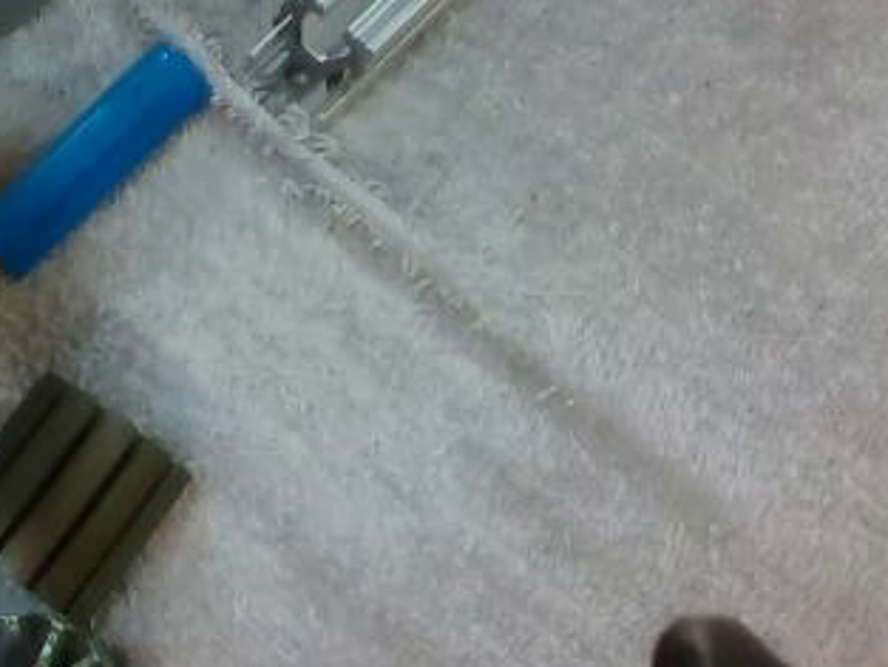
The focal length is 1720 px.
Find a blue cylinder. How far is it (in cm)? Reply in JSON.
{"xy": [148, 106], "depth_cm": 39.8}
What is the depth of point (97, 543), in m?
0.357
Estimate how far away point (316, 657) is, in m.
0.384
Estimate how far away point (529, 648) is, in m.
0.385
